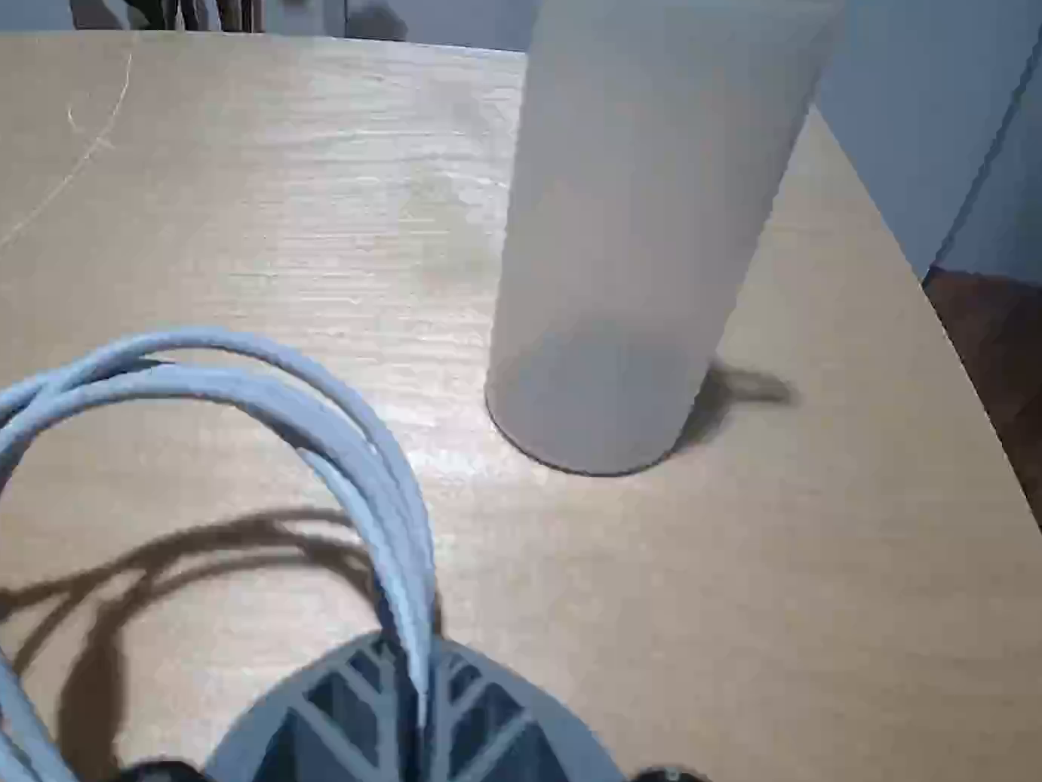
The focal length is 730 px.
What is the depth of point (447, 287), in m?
0.22
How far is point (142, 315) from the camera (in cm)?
21.3
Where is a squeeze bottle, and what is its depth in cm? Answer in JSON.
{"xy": [659, 161], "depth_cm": 11.6}
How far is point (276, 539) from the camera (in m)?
0.16
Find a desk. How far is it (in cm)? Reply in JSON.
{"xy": [763, 635], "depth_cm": 14.6}
